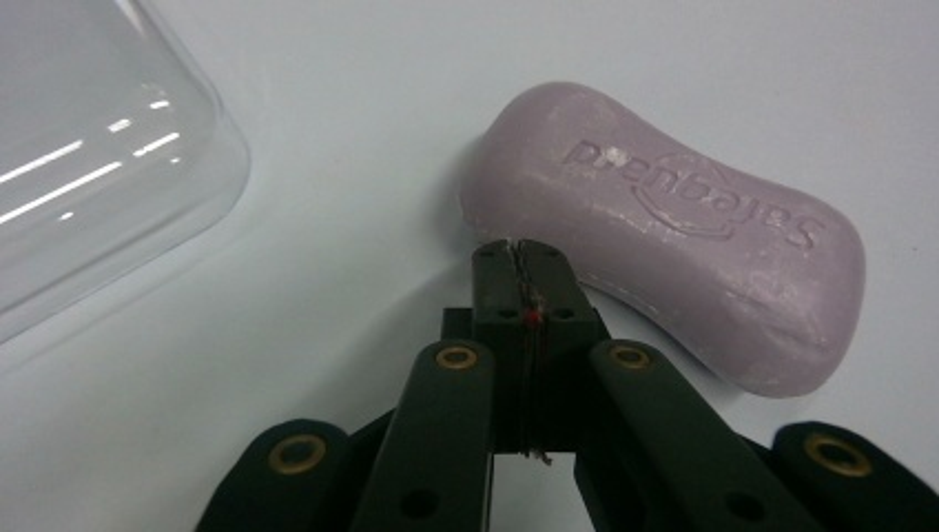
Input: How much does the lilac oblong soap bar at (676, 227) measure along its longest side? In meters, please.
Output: It's 0.091 m long.
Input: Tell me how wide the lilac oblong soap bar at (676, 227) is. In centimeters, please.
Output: Around 3.8 cm, I'd say.
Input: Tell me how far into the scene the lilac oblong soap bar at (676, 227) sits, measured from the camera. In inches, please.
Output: That's 4.1 in.
